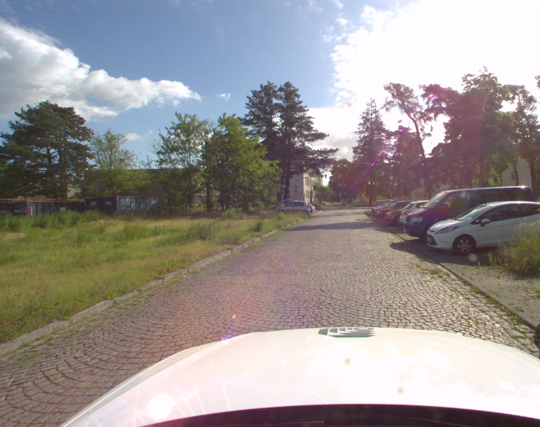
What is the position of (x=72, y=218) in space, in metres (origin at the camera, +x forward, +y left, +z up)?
(22.03, 10.74, -0.22)

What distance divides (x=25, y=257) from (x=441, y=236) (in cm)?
1155

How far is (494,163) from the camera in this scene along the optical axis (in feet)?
128

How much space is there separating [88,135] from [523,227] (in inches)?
3067

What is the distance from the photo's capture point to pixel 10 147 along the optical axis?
59.0 m

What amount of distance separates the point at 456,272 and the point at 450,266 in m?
0.57

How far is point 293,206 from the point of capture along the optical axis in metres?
35.6

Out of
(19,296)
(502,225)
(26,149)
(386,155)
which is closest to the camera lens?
(19,296)

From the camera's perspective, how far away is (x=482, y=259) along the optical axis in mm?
7697

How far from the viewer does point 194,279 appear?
24.8 ft

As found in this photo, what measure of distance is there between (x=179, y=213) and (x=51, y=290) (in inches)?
1099

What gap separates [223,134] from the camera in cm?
3921

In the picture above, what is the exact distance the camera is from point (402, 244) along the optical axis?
462 inches

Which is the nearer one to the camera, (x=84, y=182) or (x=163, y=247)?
(x=163, y=247)

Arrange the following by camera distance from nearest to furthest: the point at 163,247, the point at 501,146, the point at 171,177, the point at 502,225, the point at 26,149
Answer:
the point at 502,225
the point at 163,247
the point at 171,177
the point at 501,146
the point at 26,149

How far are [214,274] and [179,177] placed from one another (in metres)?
27.6

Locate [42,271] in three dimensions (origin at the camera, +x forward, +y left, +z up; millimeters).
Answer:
(8820, 4865, -1245)

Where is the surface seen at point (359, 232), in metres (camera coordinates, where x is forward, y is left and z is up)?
(14.99, -4.13, -0.88)

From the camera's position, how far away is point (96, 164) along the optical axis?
219 feet

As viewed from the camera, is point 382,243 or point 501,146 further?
point 501,146

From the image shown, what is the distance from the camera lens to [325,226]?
19267mm

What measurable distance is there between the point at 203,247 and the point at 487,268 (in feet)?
26.5

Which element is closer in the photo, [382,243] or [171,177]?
[382,243]
